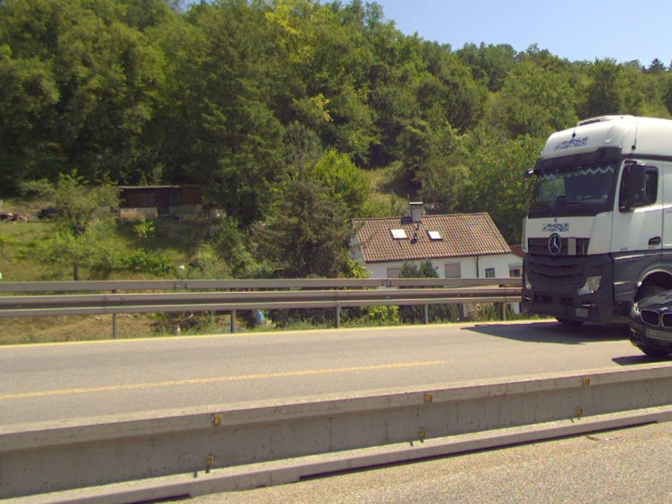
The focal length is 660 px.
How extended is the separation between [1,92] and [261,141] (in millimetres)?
22400

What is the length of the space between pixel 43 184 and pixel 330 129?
3231cm

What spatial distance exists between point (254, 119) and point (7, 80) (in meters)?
21.8

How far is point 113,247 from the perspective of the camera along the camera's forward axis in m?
51.9

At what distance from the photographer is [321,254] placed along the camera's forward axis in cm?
3613

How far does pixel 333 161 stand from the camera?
5568 centimetres

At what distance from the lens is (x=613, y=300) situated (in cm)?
1159

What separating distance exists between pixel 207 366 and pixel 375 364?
2.01m

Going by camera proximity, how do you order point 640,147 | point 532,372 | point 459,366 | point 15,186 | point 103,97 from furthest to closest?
point 103,97
point 15,186
point 640,147
point 459,366
point 532,372

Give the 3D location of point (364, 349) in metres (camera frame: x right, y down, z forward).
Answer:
(0.42, 1.32, 9.43)

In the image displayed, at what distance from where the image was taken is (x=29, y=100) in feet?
201

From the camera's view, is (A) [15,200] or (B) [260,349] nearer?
(B) [260,349]

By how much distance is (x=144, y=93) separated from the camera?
233 feet

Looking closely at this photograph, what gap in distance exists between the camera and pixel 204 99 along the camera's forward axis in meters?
56.9

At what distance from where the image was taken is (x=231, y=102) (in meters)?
56.8

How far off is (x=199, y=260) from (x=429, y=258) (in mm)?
16876

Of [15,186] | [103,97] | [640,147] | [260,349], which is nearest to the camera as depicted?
[260,349]

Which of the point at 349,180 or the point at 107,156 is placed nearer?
the point at 349,180

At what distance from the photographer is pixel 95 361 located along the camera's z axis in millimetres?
8681

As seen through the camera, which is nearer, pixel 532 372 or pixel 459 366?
pixel 532 372

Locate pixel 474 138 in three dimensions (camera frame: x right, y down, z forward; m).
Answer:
(15.98, -12.59, 74.65)

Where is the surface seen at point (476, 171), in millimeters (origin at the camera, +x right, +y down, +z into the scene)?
(13204, -7212, 60401)

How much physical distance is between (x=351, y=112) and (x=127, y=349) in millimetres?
66374
